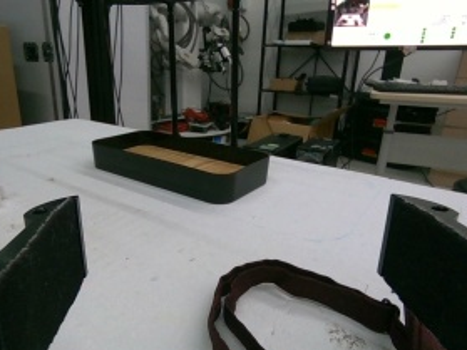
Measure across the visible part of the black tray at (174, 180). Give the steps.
True span ≈ 20.0 cm
Edges: (93, 146), (263, 183)
Apparent span = √((263 − 93)² + (183 − 146)²) = 174 px
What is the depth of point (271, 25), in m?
3.086
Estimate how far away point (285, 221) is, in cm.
30.9
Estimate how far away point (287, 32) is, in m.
2.969
